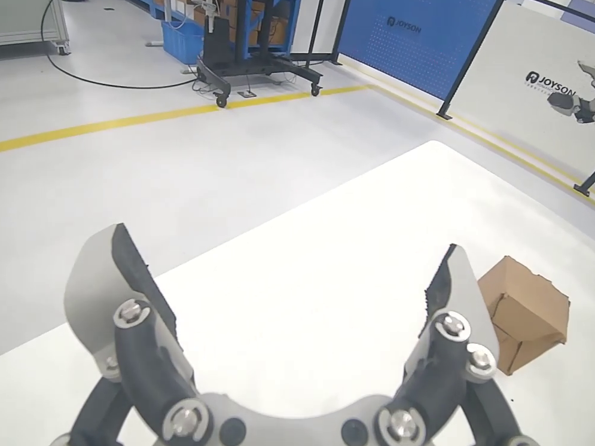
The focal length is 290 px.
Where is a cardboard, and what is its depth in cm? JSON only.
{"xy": [527, 308], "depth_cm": 27.9}
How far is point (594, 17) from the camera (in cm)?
192.3
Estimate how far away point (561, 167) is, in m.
2.443
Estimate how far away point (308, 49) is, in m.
3.171
